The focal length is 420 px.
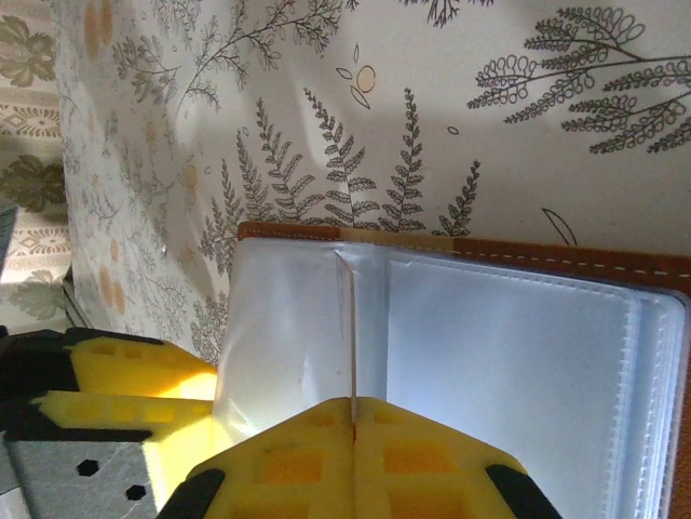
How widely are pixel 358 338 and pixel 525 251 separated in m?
0.054

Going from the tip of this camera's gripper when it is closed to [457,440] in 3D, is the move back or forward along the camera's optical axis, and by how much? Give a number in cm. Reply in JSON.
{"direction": "back", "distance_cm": 2.3}

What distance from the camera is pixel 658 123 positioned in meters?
0.072

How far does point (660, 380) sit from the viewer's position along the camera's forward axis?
0.243 feet

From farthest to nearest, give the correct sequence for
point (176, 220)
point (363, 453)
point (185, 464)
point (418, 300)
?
point (176, 220)
point (185, 464)
point (418, 300)
point (363, 453)

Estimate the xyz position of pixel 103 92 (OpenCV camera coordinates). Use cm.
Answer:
(-18.1, -12.3, 30.8)

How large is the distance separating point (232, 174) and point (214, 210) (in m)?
0.025

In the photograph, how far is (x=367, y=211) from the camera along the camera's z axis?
0.410 feet

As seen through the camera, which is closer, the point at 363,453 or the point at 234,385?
the point at 363,453

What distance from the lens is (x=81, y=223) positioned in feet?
1.369

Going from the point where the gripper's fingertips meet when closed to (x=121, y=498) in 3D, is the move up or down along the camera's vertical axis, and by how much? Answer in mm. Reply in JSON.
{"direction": "down", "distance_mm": 39}

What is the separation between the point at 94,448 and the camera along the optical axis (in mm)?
124

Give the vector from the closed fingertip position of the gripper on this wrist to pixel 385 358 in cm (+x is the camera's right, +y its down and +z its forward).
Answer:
(1.0, -0.7, 2.8)

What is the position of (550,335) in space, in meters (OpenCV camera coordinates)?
(0.042, 0.016, 0.087)

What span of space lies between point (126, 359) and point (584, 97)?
0.180m

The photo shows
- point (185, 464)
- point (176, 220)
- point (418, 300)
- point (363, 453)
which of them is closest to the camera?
point (363, 453)

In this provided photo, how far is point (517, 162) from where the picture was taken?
0.091 m

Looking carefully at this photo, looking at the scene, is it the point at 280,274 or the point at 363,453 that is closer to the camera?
the point at 363,453

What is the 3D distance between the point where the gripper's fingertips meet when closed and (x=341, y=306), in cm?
4.1

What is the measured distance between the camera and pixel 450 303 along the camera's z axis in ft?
0.340

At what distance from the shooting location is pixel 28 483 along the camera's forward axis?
11.9cm

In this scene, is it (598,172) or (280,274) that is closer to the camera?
(598,172)

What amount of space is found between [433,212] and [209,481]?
0.253ft

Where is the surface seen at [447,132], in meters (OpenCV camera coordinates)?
(0.024, -0.031, 0.102)

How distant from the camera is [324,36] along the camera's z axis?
0.129 meters

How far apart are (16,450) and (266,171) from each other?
4.54 inches

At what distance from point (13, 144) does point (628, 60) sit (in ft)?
1.944
